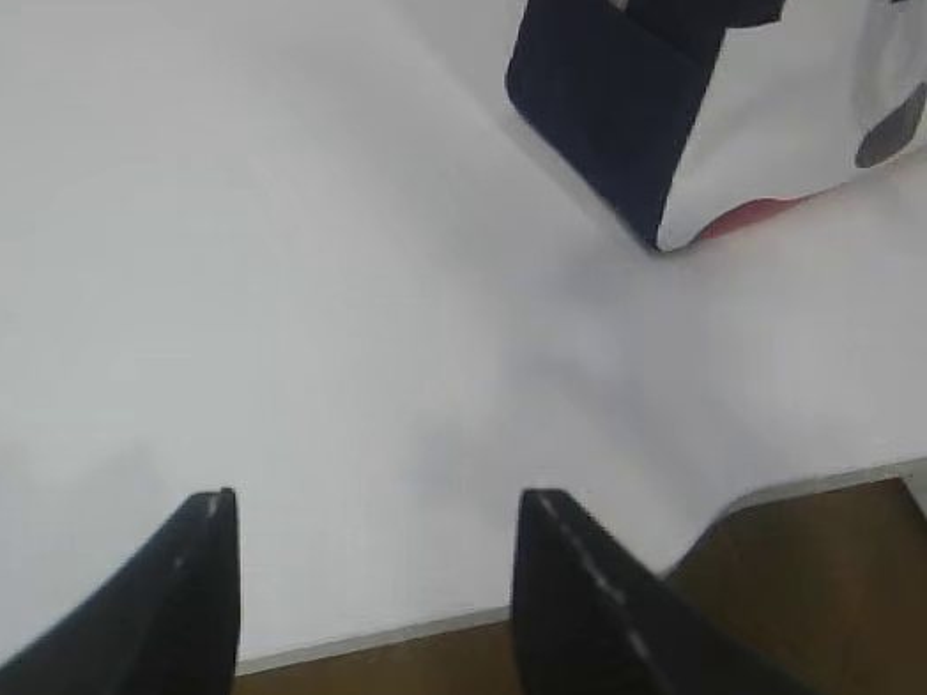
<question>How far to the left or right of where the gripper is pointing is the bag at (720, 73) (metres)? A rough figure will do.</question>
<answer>That's 0.13 metres to the right.</answer>
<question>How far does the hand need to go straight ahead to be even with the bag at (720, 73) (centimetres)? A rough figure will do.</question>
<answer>Looks like 24 centimetres.</answer>
